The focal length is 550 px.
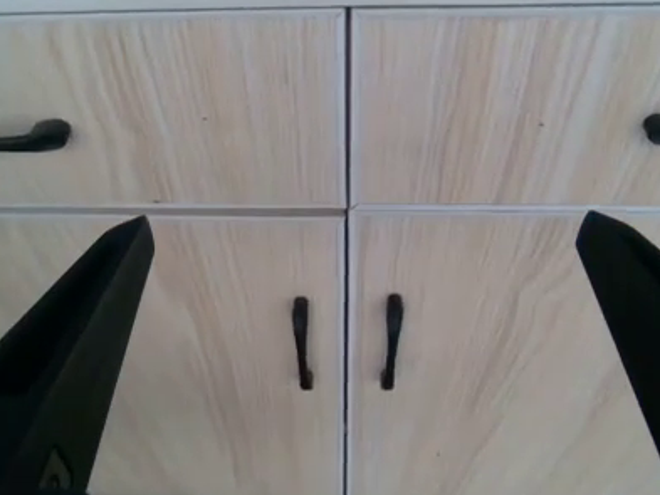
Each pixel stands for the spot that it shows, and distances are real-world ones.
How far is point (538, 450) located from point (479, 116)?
460mm

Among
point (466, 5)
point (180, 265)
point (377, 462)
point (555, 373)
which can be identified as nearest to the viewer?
point (466, 5)

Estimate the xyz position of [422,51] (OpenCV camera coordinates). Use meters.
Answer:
(0.041, -0.087, 0.246)

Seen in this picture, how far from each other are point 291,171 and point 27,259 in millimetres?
190

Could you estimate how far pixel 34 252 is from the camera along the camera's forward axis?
13.79 inches

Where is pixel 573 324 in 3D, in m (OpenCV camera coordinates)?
(0.186, 0.060, 0.420)

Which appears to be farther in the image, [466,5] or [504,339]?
[504,339]

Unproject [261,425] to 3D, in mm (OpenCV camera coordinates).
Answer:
(-68, 177, 542)

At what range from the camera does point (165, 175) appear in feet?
0.979

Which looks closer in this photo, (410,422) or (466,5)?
(466,5)

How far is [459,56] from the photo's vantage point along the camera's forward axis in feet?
0.816

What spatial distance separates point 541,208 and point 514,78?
0.098m

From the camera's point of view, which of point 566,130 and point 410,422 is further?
point 410,422

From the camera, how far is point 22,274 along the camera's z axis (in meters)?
0.368

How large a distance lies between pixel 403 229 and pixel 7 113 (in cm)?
22.0

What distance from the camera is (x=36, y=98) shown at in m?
0.264

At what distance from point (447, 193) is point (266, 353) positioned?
208 millimetres

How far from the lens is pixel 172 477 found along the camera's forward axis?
2.186 feet

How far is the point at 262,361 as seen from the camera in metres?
0.449

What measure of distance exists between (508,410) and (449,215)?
28.0 cm

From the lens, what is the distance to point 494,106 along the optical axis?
27.0 centimetres

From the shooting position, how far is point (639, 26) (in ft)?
0.786

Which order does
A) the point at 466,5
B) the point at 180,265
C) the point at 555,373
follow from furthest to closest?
1. the point at 555,373
2. the point at 180,265
3. the point at 466,5
